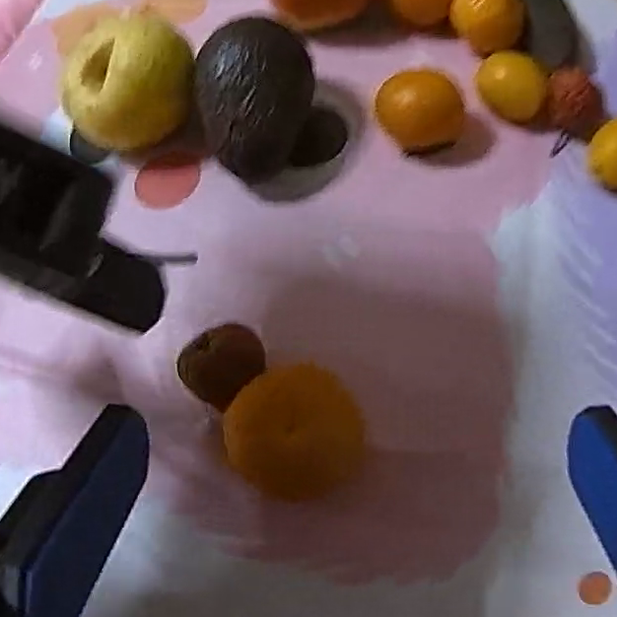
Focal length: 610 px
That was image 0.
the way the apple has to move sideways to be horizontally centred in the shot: right.
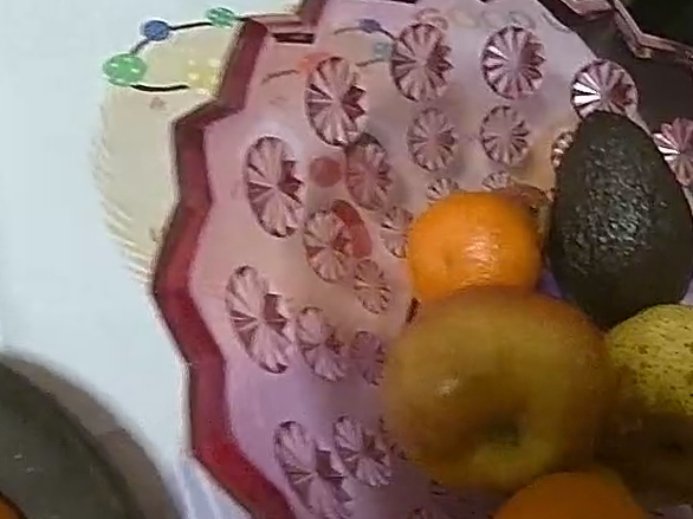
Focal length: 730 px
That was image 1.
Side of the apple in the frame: right.
